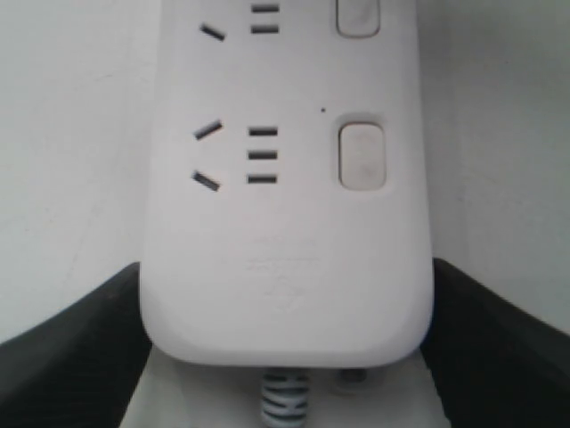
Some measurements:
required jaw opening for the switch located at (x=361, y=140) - 1 centimetre
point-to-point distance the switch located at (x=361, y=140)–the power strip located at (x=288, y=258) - 3 centimetres
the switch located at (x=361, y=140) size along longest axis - 2 centimetres
